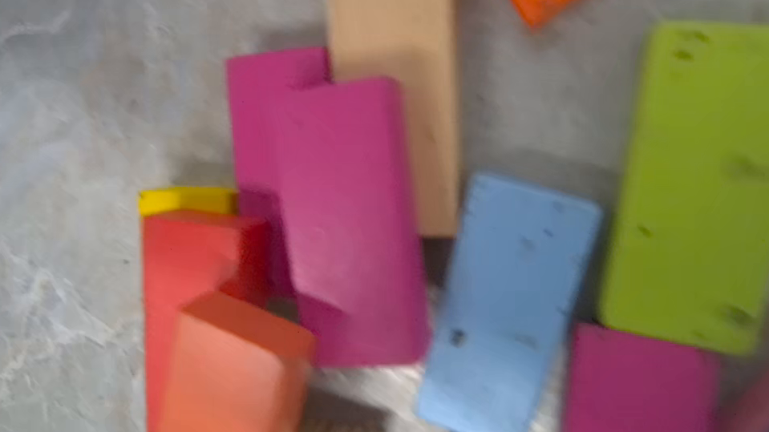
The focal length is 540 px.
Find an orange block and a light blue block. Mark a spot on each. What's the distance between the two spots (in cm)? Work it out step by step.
Orange block: at (238, 351), depth ~ 12.2 cm
Light blue block: at (527, 228), depth ~ 12.5 cm
Gap in the image plane ~ 7.1 cm
Depth gap = 12.5 - 12.2 = 0.3 cm
Distance = sqrt(gap in the image plane**2 + depth gap**2) = sqrt(7.1**2 + 0.3**2) = 7.1 cm
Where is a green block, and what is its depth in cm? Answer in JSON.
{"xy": [730, 78], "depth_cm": 10.8}
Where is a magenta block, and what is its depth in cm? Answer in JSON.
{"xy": [639, 381], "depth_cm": 12.0}
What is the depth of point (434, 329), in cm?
13.6
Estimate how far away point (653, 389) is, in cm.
11.9
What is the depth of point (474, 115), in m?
0.139
